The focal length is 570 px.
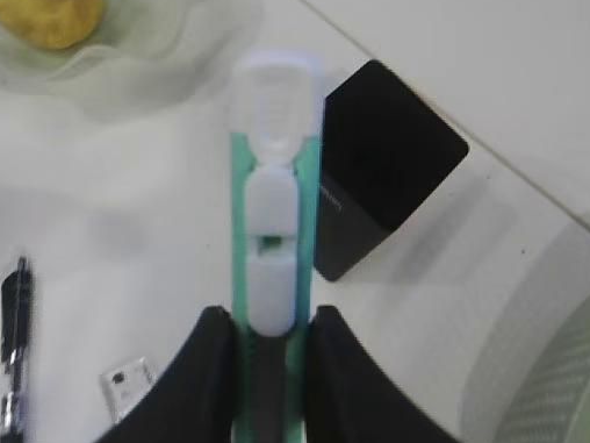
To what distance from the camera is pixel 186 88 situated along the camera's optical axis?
407 mm

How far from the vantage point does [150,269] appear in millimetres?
355

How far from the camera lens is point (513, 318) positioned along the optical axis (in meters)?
0.395

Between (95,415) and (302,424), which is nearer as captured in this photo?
(302,424)

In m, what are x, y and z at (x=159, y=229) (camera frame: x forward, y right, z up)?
(0.365, -0.087, -0.005)

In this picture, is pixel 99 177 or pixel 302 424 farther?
pixel 99 177

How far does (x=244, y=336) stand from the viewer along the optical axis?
107mm

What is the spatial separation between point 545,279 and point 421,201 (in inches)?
6.61

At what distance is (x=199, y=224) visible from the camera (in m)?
0.372

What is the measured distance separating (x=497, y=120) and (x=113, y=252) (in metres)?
0.307

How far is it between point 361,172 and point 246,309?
20.0cm

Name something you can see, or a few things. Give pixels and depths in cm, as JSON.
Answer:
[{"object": "green knife", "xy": [270, 214], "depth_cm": 9.8}]

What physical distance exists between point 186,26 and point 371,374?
38.9 cm

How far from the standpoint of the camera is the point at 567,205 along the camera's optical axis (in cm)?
43.9

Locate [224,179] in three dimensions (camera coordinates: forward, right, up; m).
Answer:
(0.388, -0.048, 0.029)

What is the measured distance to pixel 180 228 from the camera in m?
0.369

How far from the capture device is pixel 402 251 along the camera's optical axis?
39.5cm

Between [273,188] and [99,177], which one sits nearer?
[273,188]
